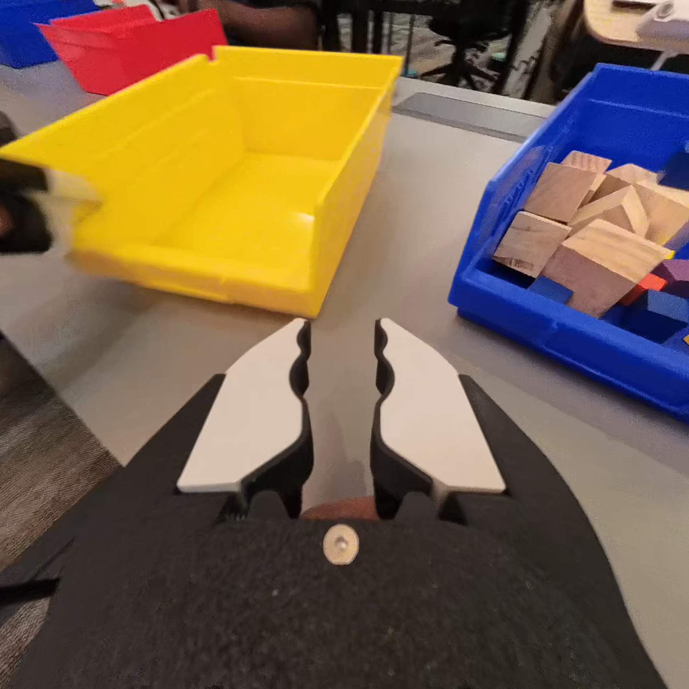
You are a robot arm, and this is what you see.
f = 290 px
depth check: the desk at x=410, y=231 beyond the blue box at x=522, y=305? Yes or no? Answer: yes
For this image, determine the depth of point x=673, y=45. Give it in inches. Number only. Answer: 10.7
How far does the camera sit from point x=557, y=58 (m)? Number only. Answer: 1.279
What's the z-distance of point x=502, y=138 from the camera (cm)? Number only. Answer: 42.4
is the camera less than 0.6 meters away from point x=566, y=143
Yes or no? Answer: yes
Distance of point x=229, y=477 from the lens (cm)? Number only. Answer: 6.3
